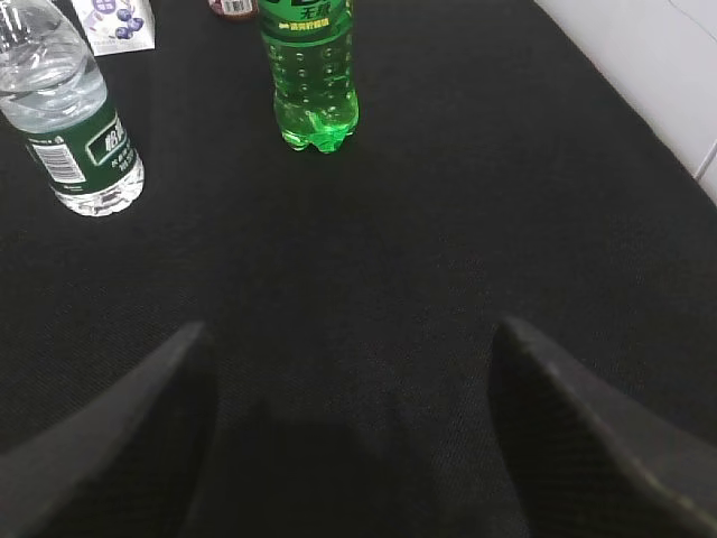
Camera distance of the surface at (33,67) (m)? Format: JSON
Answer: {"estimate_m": 0.285}
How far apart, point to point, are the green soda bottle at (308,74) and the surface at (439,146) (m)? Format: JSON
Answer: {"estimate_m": 0.107}
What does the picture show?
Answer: A dark surface with a green soda bottle, a clear bottle with a green label, and parts of two other packages near the top edge, with blurry dark gripper fingers in the foreground.
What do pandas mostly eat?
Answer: Bamboo
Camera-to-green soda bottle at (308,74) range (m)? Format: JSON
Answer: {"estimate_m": 0.339}
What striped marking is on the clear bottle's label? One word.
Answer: Barcode
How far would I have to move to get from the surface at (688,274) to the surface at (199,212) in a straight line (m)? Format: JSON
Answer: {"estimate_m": 0.300}
